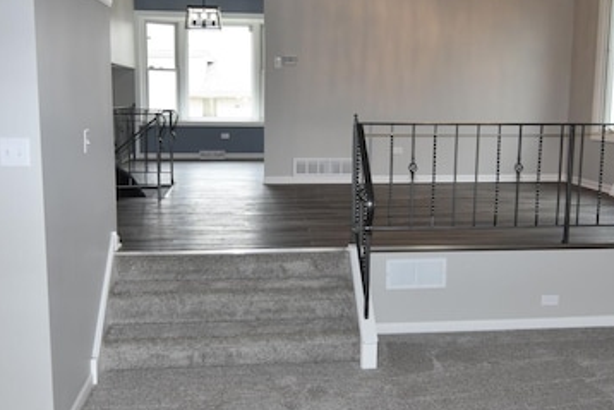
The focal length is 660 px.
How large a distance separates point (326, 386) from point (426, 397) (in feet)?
1.77

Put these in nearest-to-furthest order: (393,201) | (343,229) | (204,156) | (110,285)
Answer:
(110,285), (343,229), (393,201), (204,156)

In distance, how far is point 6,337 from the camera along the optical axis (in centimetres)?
302

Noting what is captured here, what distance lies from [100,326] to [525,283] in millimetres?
2774

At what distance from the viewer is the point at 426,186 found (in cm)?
760

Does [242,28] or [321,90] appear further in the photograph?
[242,28]

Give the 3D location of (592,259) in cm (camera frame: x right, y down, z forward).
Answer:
(195, 37, 455)

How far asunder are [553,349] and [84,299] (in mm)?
2842

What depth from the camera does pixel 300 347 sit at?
3983mm

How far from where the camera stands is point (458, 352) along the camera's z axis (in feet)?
13.6

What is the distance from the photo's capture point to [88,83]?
363 cm

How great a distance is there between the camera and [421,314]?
176 inches

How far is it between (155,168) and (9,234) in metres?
7.07

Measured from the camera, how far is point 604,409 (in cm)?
340

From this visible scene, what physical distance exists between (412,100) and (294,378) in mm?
4632

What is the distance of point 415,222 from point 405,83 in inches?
106

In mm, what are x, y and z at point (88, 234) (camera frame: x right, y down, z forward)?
(-1215, 160, 3710)

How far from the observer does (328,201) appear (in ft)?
21.3

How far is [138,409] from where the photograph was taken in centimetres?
343

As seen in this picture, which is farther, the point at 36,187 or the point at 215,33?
the point at 215,33

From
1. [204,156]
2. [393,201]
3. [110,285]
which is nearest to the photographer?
[110,285]

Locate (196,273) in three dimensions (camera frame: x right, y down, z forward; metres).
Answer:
(-0.73, 0.45, 4.39)

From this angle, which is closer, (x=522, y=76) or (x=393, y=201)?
(x=393, y=201)
